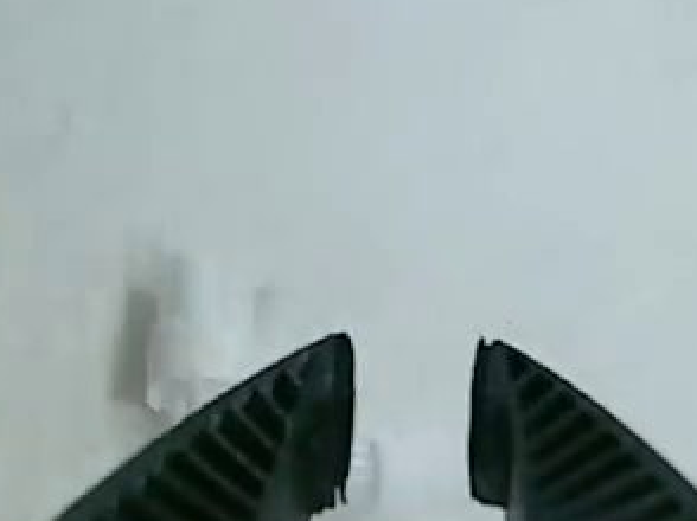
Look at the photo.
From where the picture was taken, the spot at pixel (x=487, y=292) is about 333 mm away.
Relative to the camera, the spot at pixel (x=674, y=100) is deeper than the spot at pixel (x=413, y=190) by 69 mm.
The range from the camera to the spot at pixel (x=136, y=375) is 279 mm.
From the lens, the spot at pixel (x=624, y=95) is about 401 mm away.
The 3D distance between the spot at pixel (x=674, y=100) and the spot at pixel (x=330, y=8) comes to 143 mm.
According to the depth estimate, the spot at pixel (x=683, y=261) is 371 mm from the camera.
